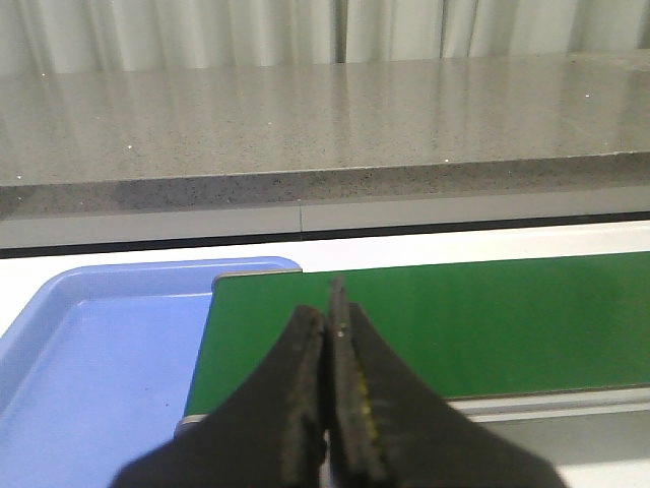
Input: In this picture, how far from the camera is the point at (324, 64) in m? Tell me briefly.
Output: Around 1.017 m.
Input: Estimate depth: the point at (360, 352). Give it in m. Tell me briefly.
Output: Looks like 0.089 m.
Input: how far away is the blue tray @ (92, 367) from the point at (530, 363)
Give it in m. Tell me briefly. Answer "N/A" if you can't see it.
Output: About 0.347 m apart.
